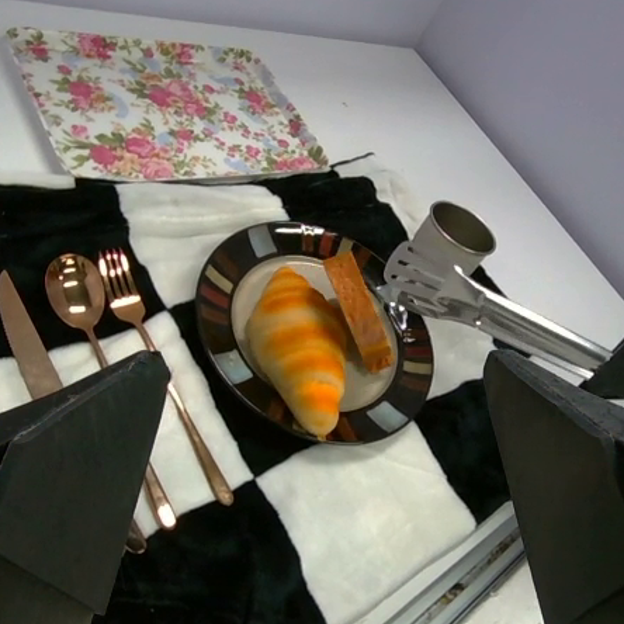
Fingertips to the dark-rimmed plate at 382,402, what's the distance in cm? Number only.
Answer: 32.5
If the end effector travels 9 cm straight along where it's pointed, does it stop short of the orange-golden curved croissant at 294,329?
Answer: Yes.
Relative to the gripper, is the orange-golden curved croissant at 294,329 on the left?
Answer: Yes.
